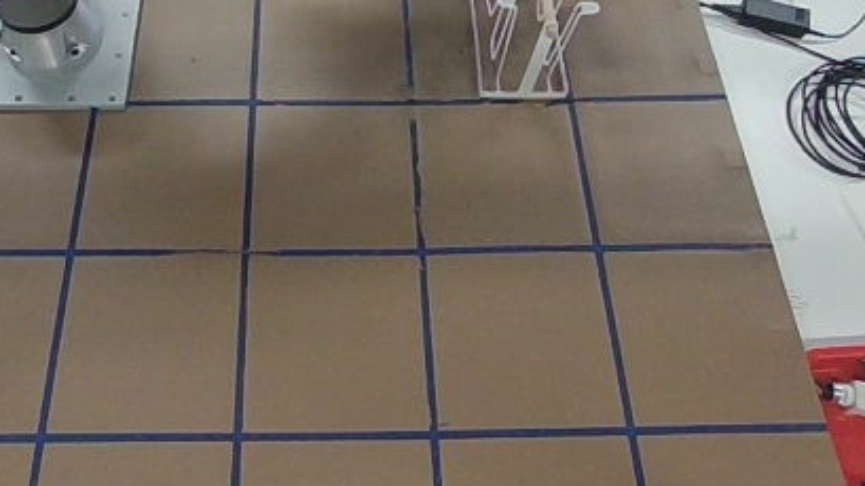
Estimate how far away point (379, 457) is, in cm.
93.2
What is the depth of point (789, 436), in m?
0.934
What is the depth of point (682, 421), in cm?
94.9
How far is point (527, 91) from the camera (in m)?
1.171
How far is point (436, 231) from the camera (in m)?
1.076
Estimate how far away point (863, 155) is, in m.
1.196
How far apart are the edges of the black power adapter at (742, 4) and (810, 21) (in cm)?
11.5
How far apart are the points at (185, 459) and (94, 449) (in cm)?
11.1
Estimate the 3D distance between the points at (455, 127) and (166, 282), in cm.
46.9
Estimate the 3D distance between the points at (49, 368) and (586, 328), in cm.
68.7
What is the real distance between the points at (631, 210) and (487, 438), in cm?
37.9
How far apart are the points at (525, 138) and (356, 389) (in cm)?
44.1
